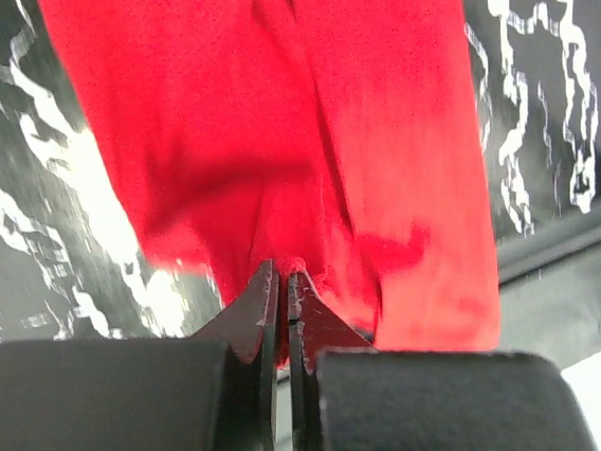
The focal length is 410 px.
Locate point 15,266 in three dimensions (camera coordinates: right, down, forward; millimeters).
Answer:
(-172, 25, 243)

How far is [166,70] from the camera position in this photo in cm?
21.3

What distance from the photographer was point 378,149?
258 millimetres

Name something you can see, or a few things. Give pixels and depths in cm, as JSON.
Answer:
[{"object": "marbled mat", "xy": [14, 206], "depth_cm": 23.3}]

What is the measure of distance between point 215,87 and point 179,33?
0.032 meters

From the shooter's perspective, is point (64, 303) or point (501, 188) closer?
point (64, 303)

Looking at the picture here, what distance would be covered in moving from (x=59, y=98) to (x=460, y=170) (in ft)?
0.828

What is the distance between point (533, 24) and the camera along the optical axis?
0.922 feet

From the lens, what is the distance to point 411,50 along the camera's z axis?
24.6 cm

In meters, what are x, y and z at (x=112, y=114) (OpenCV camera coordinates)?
(-0.101, -0.060, 0.218)

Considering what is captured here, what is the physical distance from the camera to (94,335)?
0.269 m

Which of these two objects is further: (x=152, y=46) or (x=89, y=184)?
(x=89, y=184)

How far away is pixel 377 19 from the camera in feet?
0.767

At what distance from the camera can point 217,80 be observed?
8.72 inches

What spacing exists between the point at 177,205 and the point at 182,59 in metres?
0.079

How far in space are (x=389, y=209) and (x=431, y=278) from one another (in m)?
0.067

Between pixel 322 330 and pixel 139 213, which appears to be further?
pixel 139 213

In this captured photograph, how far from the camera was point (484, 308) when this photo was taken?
32.7cm
